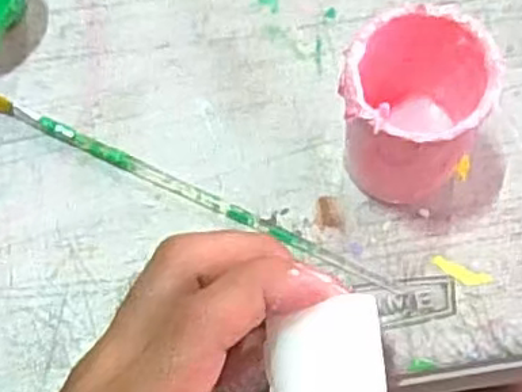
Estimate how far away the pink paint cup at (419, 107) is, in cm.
28.0
